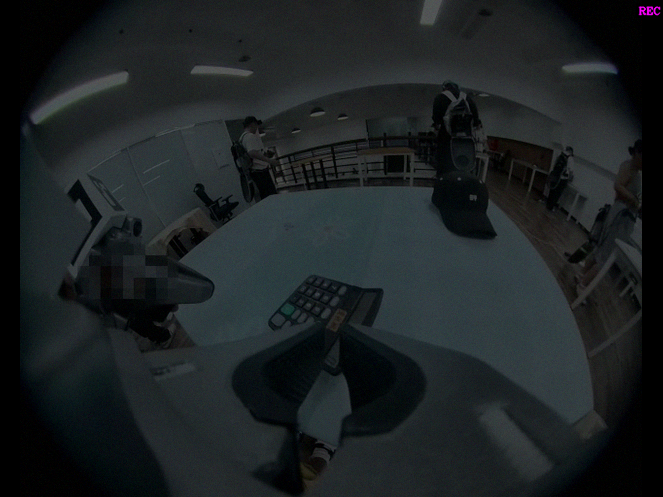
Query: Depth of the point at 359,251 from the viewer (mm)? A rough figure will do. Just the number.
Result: 321
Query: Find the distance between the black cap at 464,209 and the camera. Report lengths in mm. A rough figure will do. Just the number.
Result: 315
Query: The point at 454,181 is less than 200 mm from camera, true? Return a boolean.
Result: false
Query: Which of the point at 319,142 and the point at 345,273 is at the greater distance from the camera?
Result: point at 319,142
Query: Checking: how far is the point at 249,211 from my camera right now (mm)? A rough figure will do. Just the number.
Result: 747
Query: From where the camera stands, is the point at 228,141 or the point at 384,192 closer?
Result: point at 384,192
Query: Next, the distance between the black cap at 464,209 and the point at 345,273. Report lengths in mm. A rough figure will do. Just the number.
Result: 375
